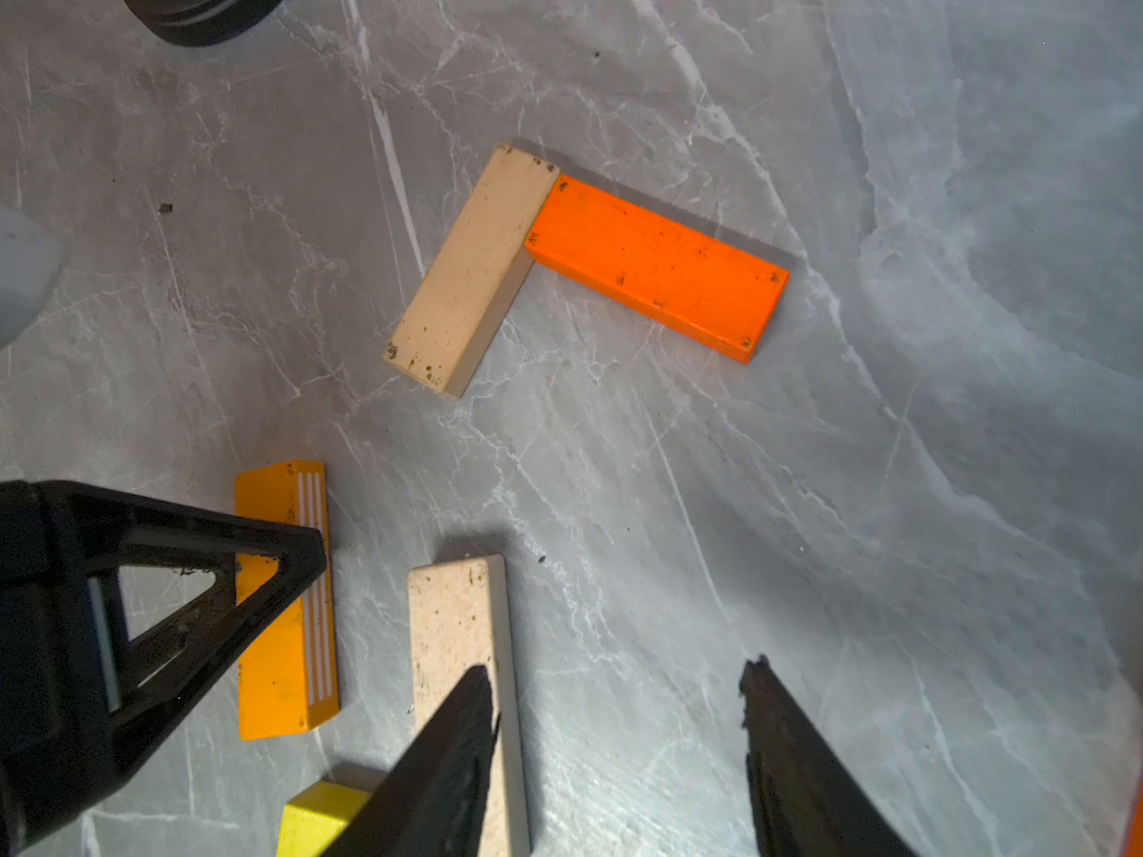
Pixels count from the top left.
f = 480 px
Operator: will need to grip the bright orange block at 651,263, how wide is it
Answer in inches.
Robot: about 1.2 in
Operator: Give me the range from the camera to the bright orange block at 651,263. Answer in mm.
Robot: about 163 mm
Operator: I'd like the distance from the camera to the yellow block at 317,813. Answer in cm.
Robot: about 15.5 cm
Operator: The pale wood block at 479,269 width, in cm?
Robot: about 3.2 cm
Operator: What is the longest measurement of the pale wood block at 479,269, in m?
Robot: about 0.088 m
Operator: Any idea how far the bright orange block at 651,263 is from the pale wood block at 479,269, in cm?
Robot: about 6.2 cm
